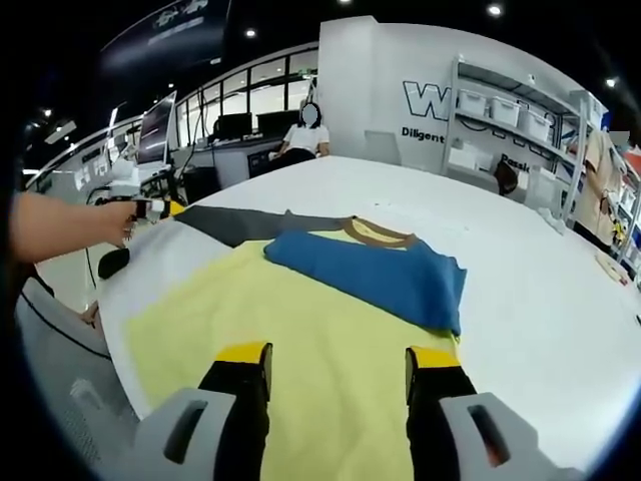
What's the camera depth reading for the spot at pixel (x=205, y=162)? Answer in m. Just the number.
2.08
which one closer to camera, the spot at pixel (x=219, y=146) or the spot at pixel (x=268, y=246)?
spot at pixel (x=268, y=246)
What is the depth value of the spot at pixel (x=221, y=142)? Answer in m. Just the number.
2.14
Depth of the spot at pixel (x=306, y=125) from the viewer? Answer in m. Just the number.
1.99
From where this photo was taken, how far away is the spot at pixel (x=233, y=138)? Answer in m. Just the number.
2.29
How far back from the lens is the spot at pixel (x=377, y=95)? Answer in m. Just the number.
2.04
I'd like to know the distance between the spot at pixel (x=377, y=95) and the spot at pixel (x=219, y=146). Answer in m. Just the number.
1.98
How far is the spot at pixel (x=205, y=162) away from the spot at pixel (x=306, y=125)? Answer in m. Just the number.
1.31
